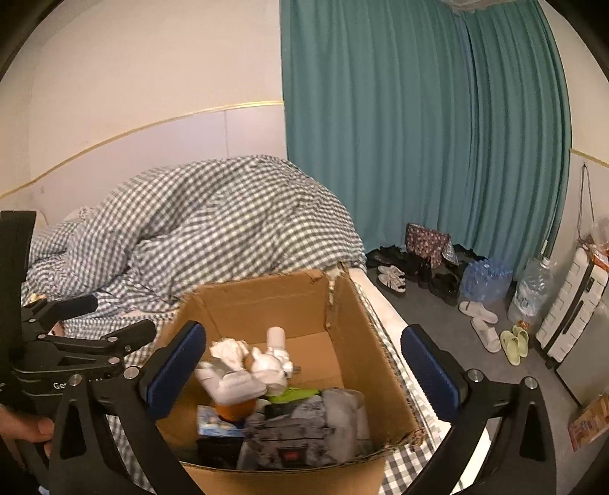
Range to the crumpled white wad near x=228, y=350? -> 14.2 in
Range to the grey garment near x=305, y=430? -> 6.9 in
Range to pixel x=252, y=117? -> 44.3 in
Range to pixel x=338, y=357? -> 14.8 in
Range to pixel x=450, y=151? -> 58.8 in
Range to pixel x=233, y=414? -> 9.2 in
